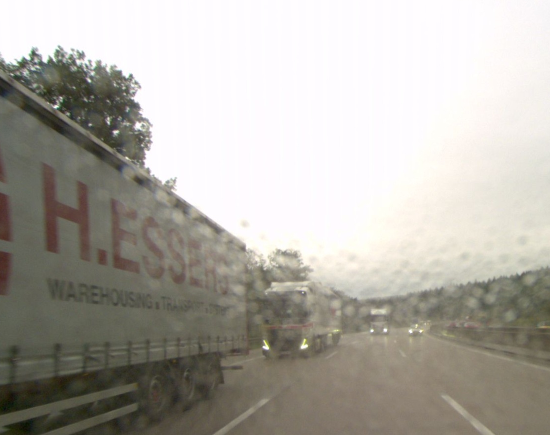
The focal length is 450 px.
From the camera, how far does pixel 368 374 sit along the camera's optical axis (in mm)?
13868

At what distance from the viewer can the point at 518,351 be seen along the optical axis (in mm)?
18156

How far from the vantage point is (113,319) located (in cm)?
637

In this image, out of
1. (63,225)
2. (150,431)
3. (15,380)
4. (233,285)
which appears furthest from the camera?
(233,285)

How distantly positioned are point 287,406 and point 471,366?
895 cm

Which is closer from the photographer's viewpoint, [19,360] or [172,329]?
[19,360]

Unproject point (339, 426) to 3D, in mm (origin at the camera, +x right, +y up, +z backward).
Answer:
(1036, -3383, -6835)

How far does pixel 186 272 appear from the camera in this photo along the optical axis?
896 cm

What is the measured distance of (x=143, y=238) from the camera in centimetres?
752

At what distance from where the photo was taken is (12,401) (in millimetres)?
4555

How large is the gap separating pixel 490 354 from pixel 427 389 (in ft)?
40.4

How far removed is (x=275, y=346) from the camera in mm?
21683

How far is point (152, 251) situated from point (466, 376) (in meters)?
9.74

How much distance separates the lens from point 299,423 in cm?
721

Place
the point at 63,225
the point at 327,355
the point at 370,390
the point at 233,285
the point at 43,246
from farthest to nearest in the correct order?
the point at 327,355
the point at 233,285
the point at 370,390
the point at 63,225
the point at 43,246

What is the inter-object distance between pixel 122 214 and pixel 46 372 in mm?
2636

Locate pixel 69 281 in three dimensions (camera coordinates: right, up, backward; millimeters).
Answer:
(-2276, -782, -5657)

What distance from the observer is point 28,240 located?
517 cm

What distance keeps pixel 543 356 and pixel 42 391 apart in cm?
1665

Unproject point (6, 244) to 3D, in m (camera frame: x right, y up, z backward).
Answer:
(-2.45, -0.32, -4.86)

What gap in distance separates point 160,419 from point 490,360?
14.6 metres

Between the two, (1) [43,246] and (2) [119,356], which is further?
(2) [119,356]

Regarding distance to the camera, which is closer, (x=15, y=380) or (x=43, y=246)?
(x=15, y=380)
